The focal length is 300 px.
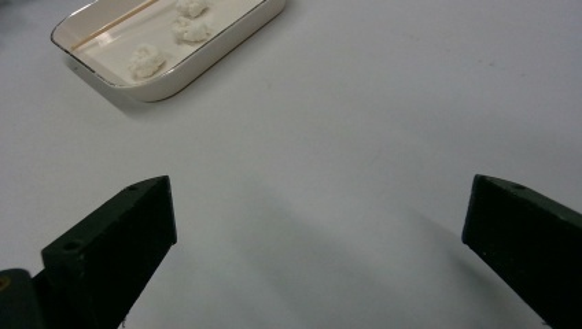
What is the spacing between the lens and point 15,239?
5.59 inches

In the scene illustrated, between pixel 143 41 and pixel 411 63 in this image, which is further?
pixel 143 41

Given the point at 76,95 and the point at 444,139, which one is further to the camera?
the point at 76,95

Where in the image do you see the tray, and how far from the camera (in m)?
(170, 47), 0.213 m

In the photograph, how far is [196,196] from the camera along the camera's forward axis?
137 mm

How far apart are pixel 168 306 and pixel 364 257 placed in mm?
75

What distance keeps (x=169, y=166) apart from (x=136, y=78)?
0.285ft

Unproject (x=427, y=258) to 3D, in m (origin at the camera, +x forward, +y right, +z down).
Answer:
(0.104, 0.049, 0.033)

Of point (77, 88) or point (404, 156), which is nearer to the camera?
point (404, 156)

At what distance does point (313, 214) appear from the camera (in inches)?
4.79

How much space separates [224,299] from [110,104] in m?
0.15

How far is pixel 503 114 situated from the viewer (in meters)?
0.13

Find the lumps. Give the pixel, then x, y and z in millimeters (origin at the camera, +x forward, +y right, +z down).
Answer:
[180,29], at (207, -76, -95)

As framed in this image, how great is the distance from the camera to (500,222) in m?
0.07

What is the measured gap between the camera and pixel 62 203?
0.491ft

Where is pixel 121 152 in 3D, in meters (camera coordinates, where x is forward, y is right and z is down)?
(0.163, -0.093, -0.007)

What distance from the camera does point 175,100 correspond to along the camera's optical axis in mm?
181

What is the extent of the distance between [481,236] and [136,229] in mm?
89

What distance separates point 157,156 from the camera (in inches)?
6.14
